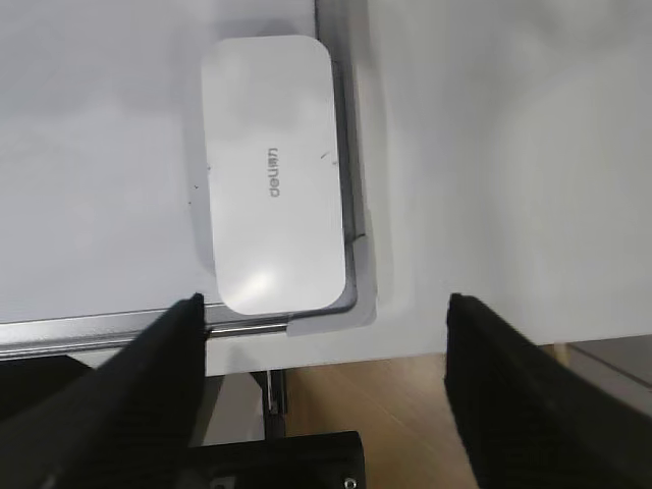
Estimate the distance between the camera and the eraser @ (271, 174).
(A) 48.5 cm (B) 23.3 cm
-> B
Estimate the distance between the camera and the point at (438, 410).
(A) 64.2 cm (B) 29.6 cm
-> B
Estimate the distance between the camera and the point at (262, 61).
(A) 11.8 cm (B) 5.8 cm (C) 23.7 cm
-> C
